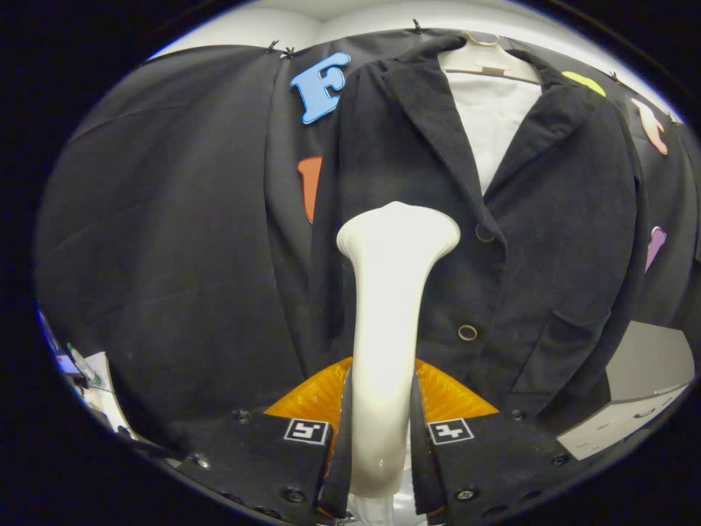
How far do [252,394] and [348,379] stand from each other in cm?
124.7

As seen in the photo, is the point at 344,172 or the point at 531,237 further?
the point at 344,172

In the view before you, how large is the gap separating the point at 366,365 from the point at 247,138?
2.966ft

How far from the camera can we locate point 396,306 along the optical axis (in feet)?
0.402

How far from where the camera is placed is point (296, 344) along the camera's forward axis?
1085 mm

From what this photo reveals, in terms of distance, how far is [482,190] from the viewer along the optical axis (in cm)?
19.4

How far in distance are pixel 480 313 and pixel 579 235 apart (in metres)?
0.145

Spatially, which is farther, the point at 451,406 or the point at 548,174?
the point at 548,174

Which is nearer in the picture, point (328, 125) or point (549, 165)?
point (549, 165)

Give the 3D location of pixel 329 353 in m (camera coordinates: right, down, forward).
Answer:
(-0.042, 0.184, 0.393)

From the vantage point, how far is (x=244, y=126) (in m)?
0.651

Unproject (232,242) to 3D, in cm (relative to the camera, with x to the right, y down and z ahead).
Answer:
(-42.4, -8.5, 76.2)

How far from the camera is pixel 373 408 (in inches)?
3.57

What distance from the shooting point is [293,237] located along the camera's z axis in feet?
2.733

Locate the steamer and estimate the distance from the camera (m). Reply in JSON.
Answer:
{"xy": [390, 342], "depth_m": 0.112}

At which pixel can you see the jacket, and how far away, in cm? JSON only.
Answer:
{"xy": [547, 242], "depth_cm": 16.6}

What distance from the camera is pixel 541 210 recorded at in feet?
0.531

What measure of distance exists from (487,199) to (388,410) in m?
0.216

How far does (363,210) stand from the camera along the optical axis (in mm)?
258
